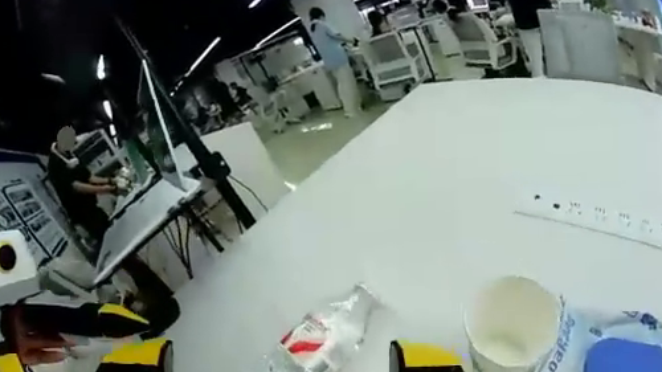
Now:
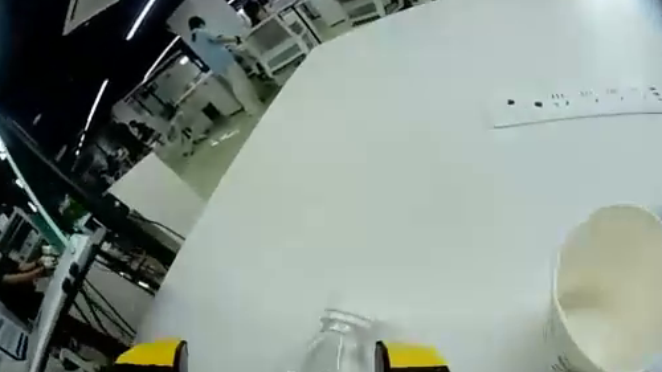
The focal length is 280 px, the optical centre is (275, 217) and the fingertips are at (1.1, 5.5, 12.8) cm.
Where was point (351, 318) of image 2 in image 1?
[370, 291]
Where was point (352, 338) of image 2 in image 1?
[368, 300]
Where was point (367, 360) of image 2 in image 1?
[370, 320]
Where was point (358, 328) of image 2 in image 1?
[373, 299]
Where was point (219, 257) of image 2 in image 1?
[294, 231]
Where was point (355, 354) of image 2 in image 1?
[366, 309]
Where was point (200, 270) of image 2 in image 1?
[276, 236]
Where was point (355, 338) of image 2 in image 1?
[369, 300]
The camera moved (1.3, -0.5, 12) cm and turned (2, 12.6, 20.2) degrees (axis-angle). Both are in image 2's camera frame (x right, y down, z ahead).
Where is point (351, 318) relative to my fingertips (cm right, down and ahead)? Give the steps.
Match in image 1: (370, 291)
Lens distortion: too large to triangulate
Estimated depth ≈ 15.0 cm
Right of the camera ≈ 4.3 cm
Down from the camera ≈ 5.8 cm
Offset = (right, down, depth) - fingertips = (4.3, 5.8, 15.0) - (1.1, 5.5, 12.8) = (3.2, 0.3, 2.2) cm
Between the fingers? no
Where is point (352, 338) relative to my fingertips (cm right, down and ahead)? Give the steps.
Match in image 1: (368, 300)
Lens distortion: too large to triangulate
Estimated depth ≈ 14.3 cm
Right of the camera ≈ 4.3 cm
Down from the camera ≈ 6.8 cm
Offset = (right, down, depth) - fingertips = (4.3, 6.8, 14.3) - (1.1, 5.5, 12.8) = (3.2, 1.3, 1.5) cm
Between the fingers? no
